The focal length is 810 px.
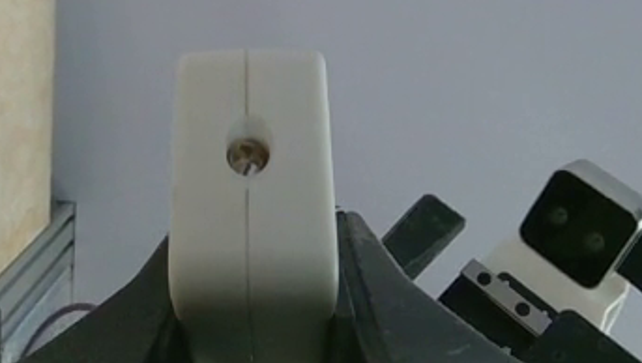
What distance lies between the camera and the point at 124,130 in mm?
836

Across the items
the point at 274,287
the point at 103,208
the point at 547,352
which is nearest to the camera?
the point at 274,287

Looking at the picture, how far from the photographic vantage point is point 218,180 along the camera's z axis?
0.097 m

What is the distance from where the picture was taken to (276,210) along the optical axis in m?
0.097

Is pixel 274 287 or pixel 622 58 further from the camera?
pixel 622 58

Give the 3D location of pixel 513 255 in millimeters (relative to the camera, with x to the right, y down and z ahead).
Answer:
(82, 31, 356)

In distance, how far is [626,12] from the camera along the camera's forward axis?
775 mm

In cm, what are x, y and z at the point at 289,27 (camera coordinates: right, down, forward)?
(-3.2, -15.4, 79.4)

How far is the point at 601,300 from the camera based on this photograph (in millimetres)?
342

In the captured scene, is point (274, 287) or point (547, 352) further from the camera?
point (547, 352)

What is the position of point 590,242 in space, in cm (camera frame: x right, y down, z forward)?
(11.0, 2.4, 34.2)

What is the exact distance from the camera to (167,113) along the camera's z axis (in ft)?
2.717

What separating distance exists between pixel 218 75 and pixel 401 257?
245 millimetres

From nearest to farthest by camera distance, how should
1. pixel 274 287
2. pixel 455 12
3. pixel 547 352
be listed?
pixel 274 287, pixel 547 352, pixel 455 12

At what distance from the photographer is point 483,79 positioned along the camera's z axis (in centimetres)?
80.1

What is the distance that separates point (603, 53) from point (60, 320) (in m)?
0.623

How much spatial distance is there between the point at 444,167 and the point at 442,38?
132 mm

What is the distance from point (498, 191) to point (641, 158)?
0.464 ft

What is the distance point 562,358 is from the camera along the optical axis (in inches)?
12.90

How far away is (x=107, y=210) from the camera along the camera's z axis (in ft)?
2.843

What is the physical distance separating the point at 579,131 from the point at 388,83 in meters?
0.194

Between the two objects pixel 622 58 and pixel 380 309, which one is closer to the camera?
pixel 380 309
